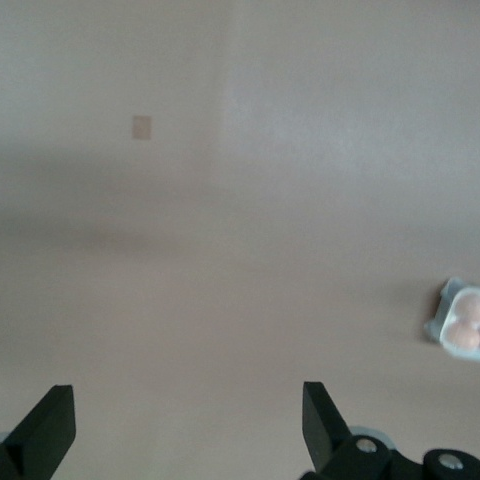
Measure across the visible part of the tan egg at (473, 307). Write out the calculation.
Real size ~ 3.9 cm
Opposite edges: (469, 320), (479, 295)
Apparent size = sqrt((479 - 469)**2 + (320 - 295)**2) = 27 px
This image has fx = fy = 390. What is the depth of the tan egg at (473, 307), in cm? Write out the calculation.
Distance = focal length * real size / apparent size = 390 * 3.9 / 27 = 56.3 cm
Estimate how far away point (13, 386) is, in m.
0.59
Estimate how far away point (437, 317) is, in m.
0.59
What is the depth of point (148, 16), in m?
0.47
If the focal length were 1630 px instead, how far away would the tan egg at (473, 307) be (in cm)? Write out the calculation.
Distance = focal length * real size / apparent size = 1630 * 3.9 / 27 = 235.4 cm
